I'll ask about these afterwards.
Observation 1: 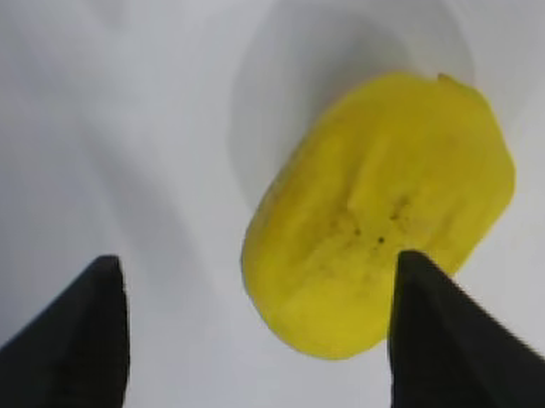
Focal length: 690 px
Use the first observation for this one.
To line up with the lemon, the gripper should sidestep right.
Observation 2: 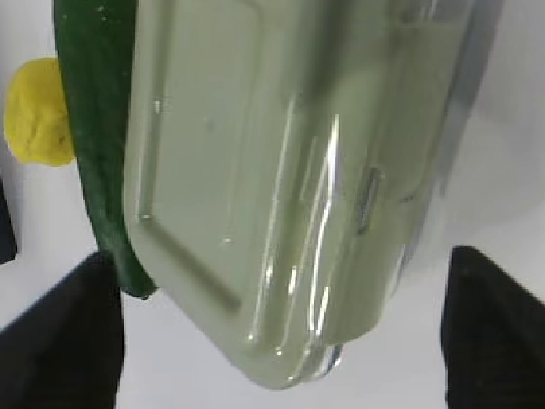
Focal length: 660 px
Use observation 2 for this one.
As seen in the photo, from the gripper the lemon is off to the left.
